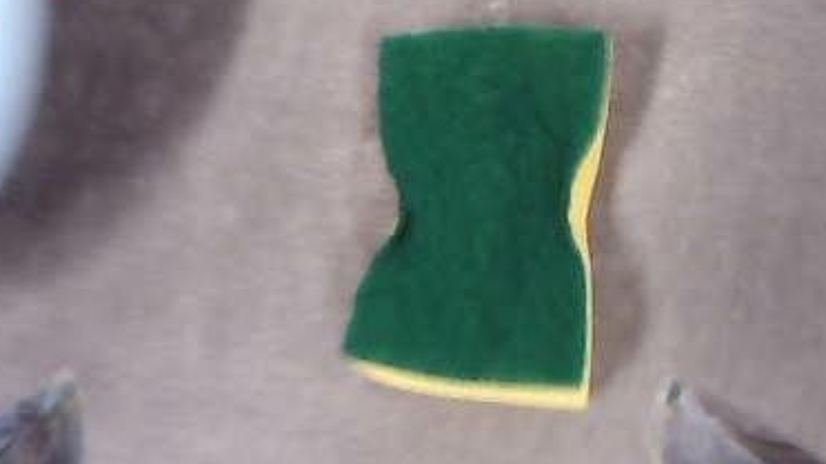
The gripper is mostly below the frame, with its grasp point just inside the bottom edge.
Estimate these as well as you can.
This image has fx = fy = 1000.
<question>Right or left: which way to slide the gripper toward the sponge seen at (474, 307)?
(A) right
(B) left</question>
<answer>A</answer>
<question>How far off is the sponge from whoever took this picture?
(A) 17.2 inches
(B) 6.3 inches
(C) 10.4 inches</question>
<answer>C</answer>
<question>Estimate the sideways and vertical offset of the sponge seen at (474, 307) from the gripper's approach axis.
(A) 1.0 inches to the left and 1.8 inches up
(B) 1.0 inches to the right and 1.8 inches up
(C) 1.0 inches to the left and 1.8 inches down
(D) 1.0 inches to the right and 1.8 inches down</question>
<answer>D</answer>
